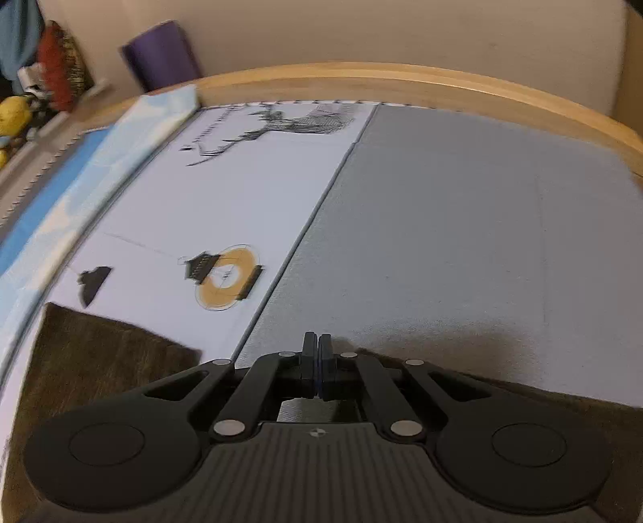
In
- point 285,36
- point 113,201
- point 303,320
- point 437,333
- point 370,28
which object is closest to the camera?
point 437,333

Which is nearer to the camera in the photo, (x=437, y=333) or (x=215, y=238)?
(x=437, y=333)

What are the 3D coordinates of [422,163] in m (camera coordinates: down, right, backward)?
(-0.101, 0.099, -0.262)

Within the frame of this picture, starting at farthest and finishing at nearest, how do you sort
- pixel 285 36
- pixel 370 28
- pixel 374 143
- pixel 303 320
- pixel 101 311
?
pixel 285 36
pixel 370 28
pixel 374 143
pixel 101 311
pixel 303 320

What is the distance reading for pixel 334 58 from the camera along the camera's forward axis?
656 millimetres

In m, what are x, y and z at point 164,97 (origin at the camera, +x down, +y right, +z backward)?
(-0.355, -0.318, -0.487)

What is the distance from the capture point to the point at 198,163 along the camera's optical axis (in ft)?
1.153

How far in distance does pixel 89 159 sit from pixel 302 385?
0.779m

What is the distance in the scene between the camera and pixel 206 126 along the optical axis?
0.418m

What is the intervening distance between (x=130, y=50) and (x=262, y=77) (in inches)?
27.22

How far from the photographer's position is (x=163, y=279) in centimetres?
24.6

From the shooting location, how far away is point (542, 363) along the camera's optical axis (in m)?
0.141

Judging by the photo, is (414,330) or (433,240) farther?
(433,240)

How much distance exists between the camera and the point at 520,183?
0.735ft

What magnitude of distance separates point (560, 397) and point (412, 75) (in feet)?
1.225

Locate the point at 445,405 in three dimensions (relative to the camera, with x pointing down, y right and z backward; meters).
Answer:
(0.033, 0.031, -0.064)

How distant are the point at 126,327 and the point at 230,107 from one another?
1.306 ft

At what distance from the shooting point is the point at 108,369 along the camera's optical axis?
0.190m

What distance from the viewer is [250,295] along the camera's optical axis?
0.711ft

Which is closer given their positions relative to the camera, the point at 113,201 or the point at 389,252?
the point at 389,252

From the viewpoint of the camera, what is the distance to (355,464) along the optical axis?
0.047 meters

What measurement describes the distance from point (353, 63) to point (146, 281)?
39.5 centimetres

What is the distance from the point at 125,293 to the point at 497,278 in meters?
0.315
